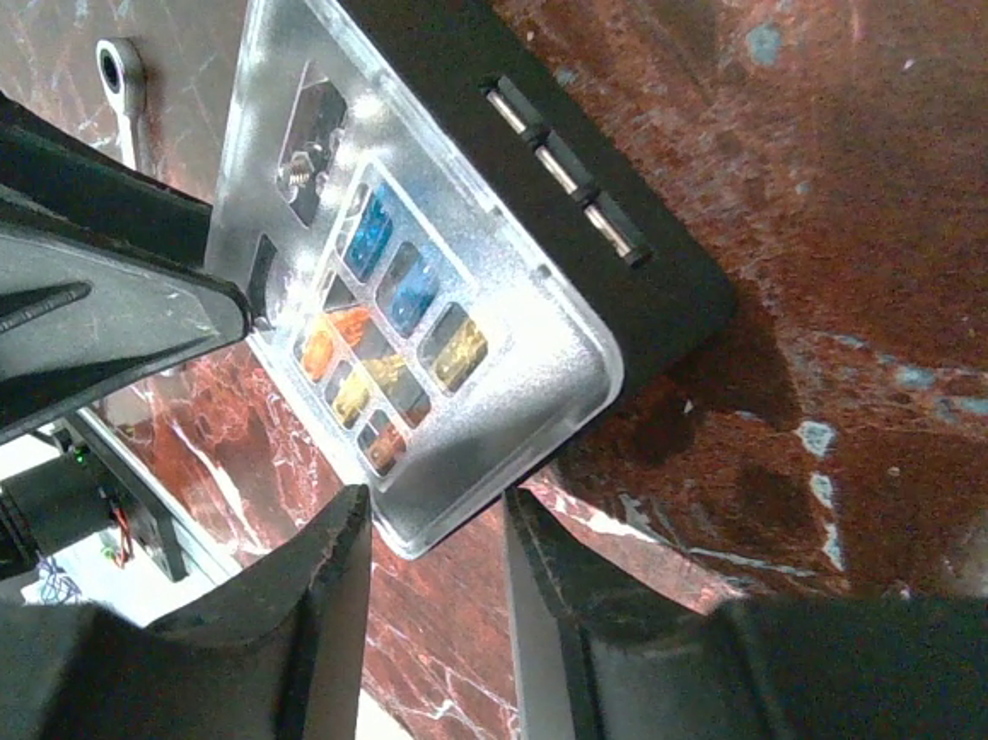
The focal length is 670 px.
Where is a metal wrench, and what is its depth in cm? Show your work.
Pixel: (122, 72)
Edge pixels: (113, 40), (144, 162)
Span in the image = sqrt((144 - 113)^2 + (162 - 40)^2) = 126 px
Physical span ≈ 4.1 cm
Distance from the camera = focal length * physical span / span in the image = 670 * 4.1 / 126 = 21.8 cm
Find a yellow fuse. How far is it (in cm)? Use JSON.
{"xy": [463, 353], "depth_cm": 11.0}
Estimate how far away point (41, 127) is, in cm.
16.1
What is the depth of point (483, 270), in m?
0.10
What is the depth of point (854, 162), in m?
0.09
